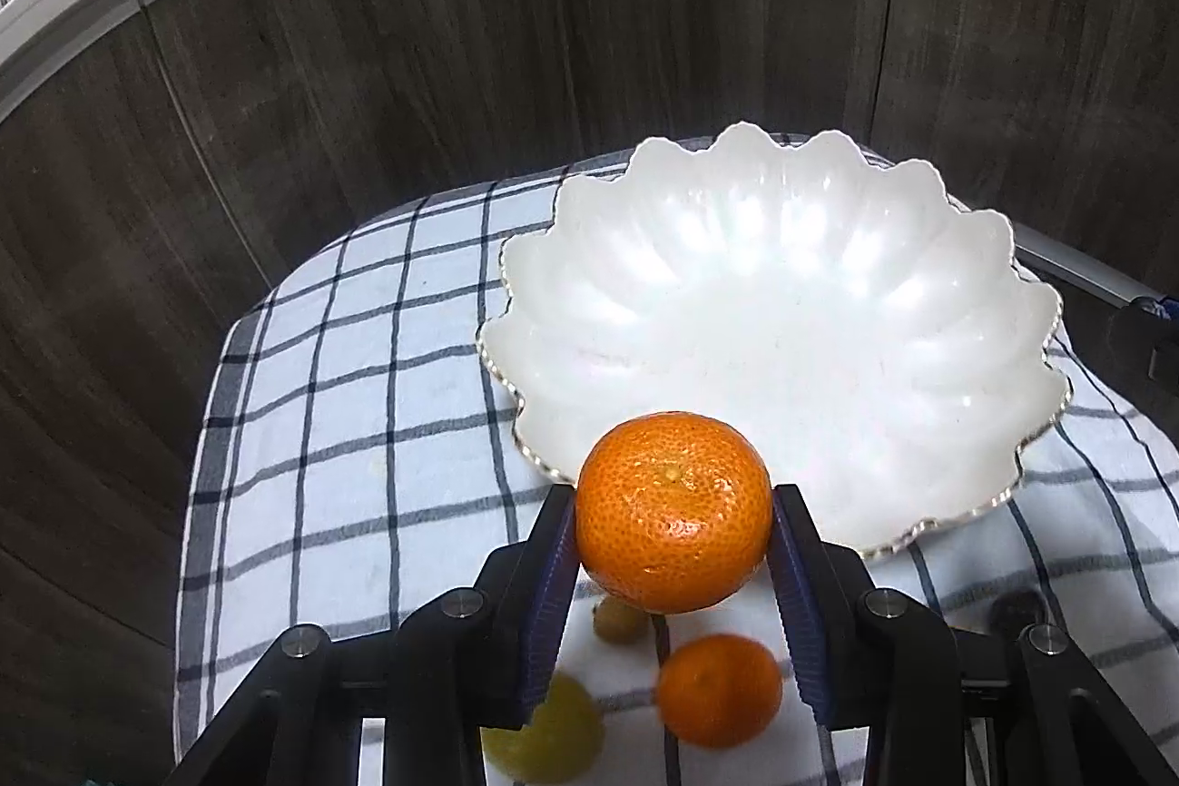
A gripper closing on the mandarin located at (671, 507) needs an opening of about 38 millimetres.
In this image, the depth of the checked cloth is roughly 263 millimetres.
Along the camera's viewing axis, the white scalloped bowl is 328 millimetres out.
Measured point to point, the white scalloped bowl located at (812, 299) and the checked cloth located at (358, 483) are 282 millimetres apart.
